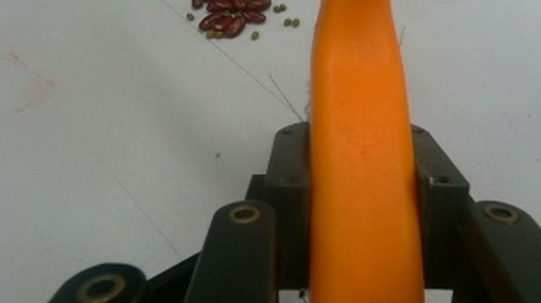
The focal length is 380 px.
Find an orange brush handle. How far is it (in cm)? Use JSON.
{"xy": [365, 247], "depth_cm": 7.5}
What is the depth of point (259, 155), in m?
0.201
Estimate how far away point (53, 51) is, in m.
0.230
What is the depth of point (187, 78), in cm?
22.5
